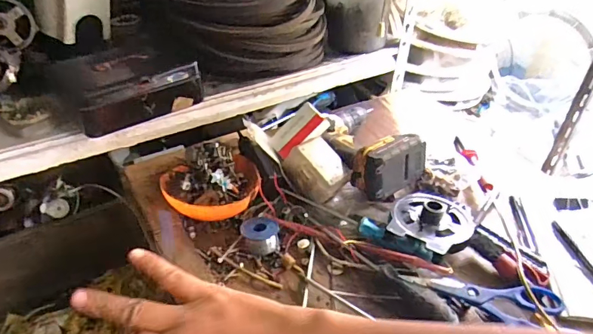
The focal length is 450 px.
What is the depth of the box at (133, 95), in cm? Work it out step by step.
Endpoints: (81, 118), (201, 78)
Actual size ≈ 20.7 cm
Size in the image = √((201 − 81)² + (118 − 78)²) = 126 px
Distance = focal length × actual size / size in the image = 450 × 20.7 / 126 = 73.9 cm
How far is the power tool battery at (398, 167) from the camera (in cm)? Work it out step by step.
Endpoints: (364, 183), (425, 146)
Actual size ≈ 11.2 cm
Size in the image = √((425 − 364)² + (183 − 146)²) = 71 px
Distance = focal length × actual size / size in the image = 450 × 11.2 / 71 = 71.0 cm
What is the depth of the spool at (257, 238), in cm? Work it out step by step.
Endpoints: (239, 230), (279, 230)
Actual size ≈ 5.8 cm
Size in the image = 279 − 239 = 40 px
Distance = focal length × actual size / size in the image = 450 × 5.8 / 40 = 65.2 cm
